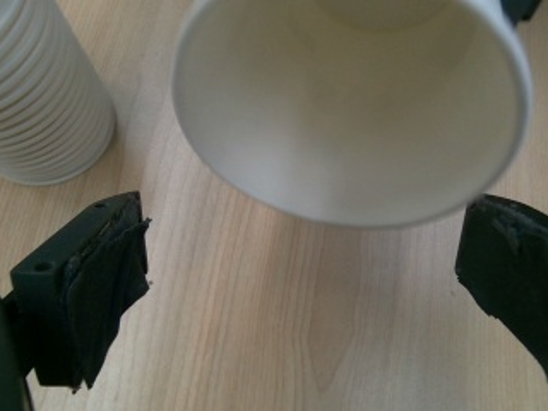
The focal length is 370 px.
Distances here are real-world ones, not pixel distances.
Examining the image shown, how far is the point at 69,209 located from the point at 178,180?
0.189 ft

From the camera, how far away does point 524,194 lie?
0.222m

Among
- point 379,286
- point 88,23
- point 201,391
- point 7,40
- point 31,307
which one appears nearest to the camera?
point 31,307

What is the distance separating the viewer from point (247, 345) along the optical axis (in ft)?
0.596

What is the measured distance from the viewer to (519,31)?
254 millimetres

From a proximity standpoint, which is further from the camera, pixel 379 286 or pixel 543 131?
pixel 543 131

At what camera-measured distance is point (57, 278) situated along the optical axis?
2.46 inches

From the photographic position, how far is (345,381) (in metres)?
0.183

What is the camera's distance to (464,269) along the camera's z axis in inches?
3.78

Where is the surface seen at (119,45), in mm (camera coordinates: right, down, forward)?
(-92, -95, 216)

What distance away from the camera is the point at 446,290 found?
0.201 m

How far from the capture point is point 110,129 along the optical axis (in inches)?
7.78

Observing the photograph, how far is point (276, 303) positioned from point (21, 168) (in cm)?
13.8

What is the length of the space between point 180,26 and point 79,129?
97mm

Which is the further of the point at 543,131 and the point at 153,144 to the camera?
the point at 543,131

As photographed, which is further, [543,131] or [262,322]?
[543,131]

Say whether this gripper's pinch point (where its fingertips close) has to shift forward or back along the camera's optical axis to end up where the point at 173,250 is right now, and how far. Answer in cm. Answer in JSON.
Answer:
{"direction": "forward", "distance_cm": 7.7}

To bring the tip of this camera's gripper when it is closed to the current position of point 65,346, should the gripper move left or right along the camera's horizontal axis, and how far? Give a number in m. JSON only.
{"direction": "left", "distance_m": 0.044}

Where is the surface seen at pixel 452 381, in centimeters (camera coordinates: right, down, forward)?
(9.0, 8.9, 18.9)

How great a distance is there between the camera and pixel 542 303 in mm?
74

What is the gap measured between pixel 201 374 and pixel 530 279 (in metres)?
0.147

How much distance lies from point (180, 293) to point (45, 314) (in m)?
0.123

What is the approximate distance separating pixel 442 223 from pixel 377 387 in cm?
9.4

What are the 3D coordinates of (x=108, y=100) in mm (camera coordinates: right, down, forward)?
(-88, -56, 196)

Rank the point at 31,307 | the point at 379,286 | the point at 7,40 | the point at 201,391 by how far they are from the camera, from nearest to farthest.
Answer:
the point at 31,307 → the point at 7,40 → the point at 201,391 → the point at 379,286

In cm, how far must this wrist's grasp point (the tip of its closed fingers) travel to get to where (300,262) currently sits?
8.8

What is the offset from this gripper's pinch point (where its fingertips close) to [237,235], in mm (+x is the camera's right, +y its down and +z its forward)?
(-26, 14, 83)
